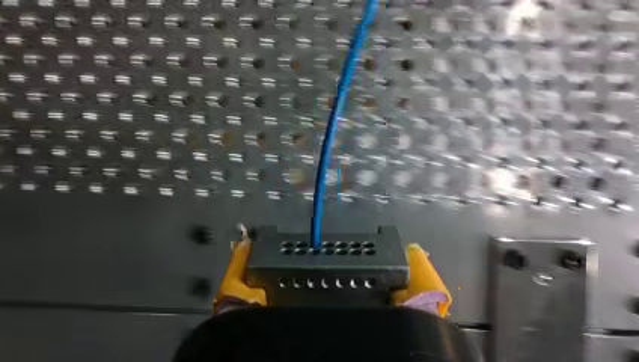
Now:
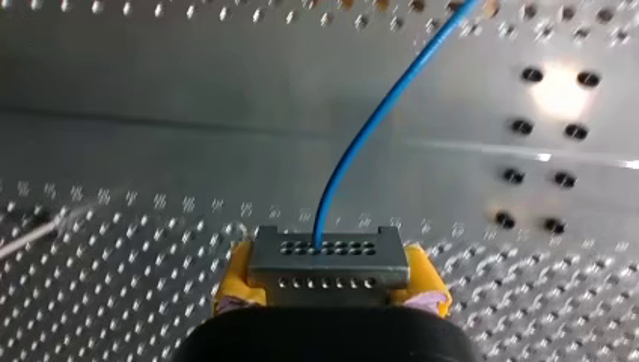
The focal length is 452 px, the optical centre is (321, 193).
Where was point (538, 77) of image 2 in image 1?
[206, 238]
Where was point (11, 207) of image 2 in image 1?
out of view
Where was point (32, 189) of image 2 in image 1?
out of view
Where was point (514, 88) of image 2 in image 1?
[185, 249]
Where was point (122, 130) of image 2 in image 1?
out of view
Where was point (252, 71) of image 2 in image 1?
out of view
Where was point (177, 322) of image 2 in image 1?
out of view
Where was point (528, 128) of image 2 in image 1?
[206, 289]
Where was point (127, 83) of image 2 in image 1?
out of view
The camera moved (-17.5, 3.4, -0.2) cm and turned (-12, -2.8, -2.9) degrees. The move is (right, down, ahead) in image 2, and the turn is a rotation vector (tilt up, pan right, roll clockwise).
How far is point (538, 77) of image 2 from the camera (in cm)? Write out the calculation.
Same point in image 1: (206, 238)
Lens distortion: small
With the camera's turn undone = (206, 238) rotated by (12, 2.8, 2.9) degrees = (229, 138)
Parallax in x = 229 − 538 = -309 px
Pixels from centre = 229 − 321 = -92 px
Depth = (focal length × move right − pixels from centre × move ahead) / parallax = (452 × (-17.5) − (-92) × (-0.2)) / (-309) = (-7910 − 18.4) / (-309) = -7928.4 / (-309) = 25.7 cm
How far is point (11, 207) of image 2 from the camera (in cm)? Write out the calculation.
Same point in image 1: out of view, so can't triangulate
Depth by eye ≈ 32.5 cm
